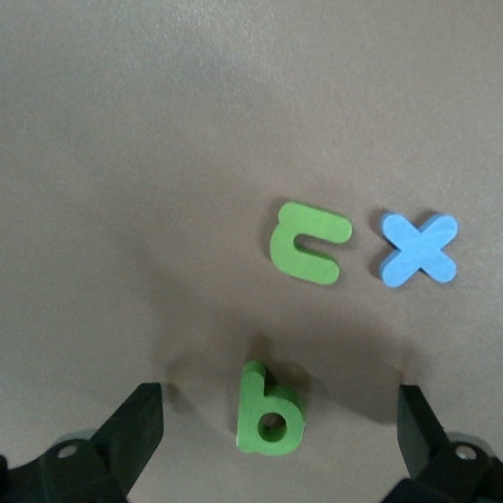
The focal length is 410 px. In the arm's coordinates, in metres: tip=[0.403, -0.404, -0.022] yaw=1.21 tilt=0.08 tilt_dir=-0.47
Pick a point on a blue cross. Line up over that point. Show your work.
Blue cross: at (419, 246)
Spot straight below the gripper: (279, 409)
Error right in the picture ≈ 0.049 m
Error up in the picture ≈ 0.069 m
Picture right, in the arm's axes = (cos(yaw), sin(yaw)) = (cos(1.21), sin(1.21)) = (0.353, 0.936)
Picture up, in the arm's axes = (-sin(yaw), cos(yaw)) = (-0.936, 0.353)
Move = error right × picture right + error up × picture up = 0.049 × (0.353, 0.936) + 0.069 × (-0.936, 0.353) = (-0.047, 0.070) m
Goal = tip + move = (0.403, -0.404) + (-0.047, 0.070) = (0.356, -0.334) m
Distance to move = √((-0.047)² + 0.070²) = 0.084 m
Lined up before the move (within 0.02 m)? 0.084 ≥ 0.02, so no
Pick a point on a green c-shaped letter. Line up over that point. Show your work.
Green c-shaped letter: at (300, 262)
Spot straight below the gripper: (279, 409)
Error right in the picture ≈ 0.010 m
Error up in the picture ≈ 0.064 m
Picture right, in the arm's axes = (cos(yaw), sin(yaw)) = (cos(1.21), sin(1.21)) = (0.353, 0.936)
Picture up, in the arm's axes = (-sin(yaw), cos(yaw)) = (-0.936, 0.353)
Move = error right × picture right + error up × picture up = 0.010 × (0.353, 0.936) + 0.064 × (-0.936, 0.353) = (-0.056, 0.032) m
Goal = tip + move = (0.403, -0.404) + (-0.056, 0.032) = (0.347, -0.372) m
Distance to move = √((-0.056)² + 0.032²) = 0.064 m
Lined up before the move (within 0.02 m)? 0.064 ≥ 0.02, so no
